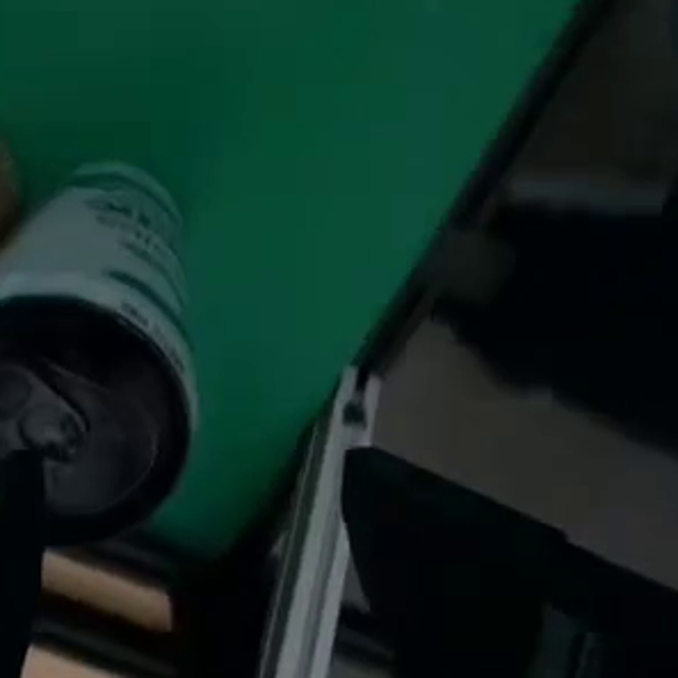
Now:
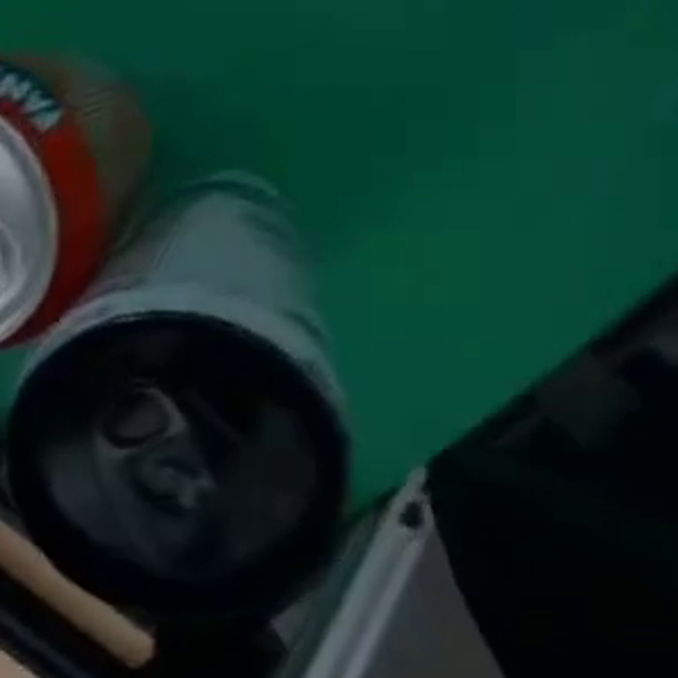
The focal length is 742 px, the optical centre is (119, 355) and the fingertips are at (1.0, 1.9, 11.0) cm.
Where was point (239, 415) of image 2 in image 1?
[91, 366]
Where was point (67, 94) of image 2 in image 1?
out of view
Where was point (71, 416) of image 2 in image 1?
out of view
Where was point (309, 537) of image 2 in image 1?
[176, 451]
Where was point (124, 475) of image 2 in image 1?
[11, 441]
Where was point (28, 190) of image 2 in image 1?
out of view
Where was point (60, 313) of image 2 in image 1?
out of view
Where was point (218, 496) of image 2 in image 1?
[94, 437]
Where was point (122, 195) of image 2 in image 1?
out of view
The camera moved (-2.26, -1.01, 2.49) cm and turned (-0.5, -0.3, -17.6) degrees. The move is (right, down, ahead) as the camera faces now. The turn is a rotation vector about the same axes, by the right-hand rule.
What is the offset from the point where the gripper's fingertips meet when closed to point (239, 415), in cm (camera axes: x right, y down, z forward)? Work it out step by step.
Same point in image 1: (91, 366)
Lens distortion: small
With the camera's turn undone = (91, 366) rotated by (0.5, 0.3, 17.6) degrees = (94, 351)
Shift in x = 94 - 239 = -145 px
Pixels from centre = 94 - 119 = -25 px
Depth = (focal length * move right - pixels from centre * move ahead) / shift = (742 * (-2.26) - (-25) * 2.49) / (-145) = (-1676.92 - (-62.25)) / (-145) = -1614.67 / (-145) = 11.1 cm
Right of the camera = (x - centre x) * depth / focal length = (239 - 119) * 11.1 / 742 = 1.8 cm
Down from the camera = (y - centre y) * depth / focal length = (415 - 355) * 11.1 / 742 = 0.9 cm
Offset = (right, down, depth) - fingertips = (1.8, 0.9, 11.1) - (1.0, 1.9, 11.0) = (0.8, -1.0, 0.1) cm
Is that point where the fingertips would close? maybe
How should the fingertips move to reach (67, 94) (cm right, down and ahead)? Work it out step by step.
Same point in image 1: out of view, so can't triangulate
Depth by eye: about 15.3 cm
Right of the camera = (x - centre x) * depth / focal length = (67 - 119) * 15.3 / 742 = -1.1 cm
Down from the camera = (y - centre y) * depth / focal length = (94 - 355) * 15.3 / 742 = -5.4 cm
Offset = (right, down, depth) - fingertips = (-1.1, -5.4, 15.3) - (1.0, 1.9, 11.0) = (-2.1, -7.3, 4.3) cm
Is that point where the fingertips would close? no
